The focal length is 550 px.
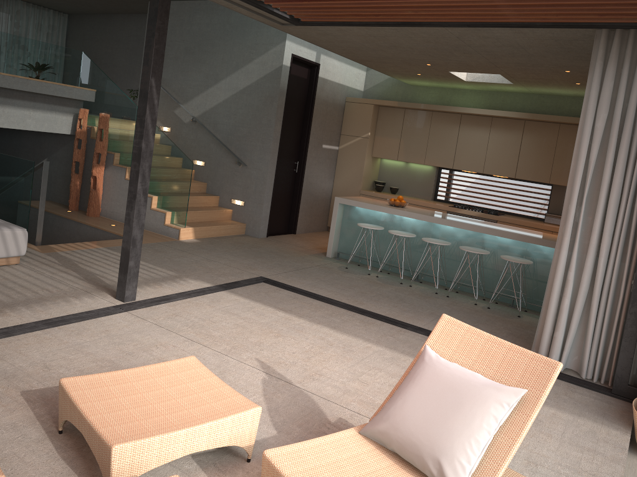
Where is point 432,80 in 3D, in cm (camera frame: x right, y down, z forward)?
(192, -265, 906)

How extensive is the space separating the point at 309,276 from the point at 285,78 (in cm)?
343

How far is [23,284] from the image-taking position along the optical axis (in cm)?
501

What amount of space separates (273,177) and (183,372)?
19.4ft

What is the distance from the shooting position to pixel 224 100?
9.07 meters

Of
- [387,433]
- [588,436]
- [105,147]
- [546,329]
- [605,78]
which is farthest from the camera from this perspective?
[105,147]

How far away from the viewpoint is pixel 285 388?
3802 mm

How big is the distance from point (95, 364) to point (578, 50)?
526 cm

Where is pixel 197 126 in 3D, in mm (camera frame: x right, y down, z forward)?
(-2093, -1951, 9427)

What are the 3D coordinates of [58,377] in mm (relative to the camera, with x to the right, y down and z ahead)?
(-1609, 852, 3490)

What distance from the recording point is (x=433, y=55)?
6.86m

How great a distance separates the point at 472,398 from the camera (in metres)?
2.56

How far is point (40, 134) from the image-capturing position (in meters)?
9.55

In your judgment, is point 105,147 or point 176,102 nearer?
point 105,147

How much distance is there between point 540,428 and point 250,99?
6.63 metres

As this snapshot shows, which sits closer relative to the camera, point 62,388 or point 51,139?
point 62,388

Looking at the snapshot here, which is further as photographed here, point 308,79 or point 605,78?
point 308,79

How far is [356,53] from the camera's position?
7.53 meters

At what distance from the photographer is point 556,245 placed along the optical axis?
4.90 m

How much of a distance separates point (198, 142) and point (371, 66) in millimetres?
3233

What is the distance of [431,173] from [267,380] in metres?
6.92

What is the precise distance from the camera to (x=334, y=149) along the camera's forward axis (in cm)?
1018

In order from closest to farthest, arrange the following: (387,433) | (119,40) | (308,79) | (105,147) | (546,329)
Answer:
(387,433), (546,329), (105,147), (308,79), (119,40)
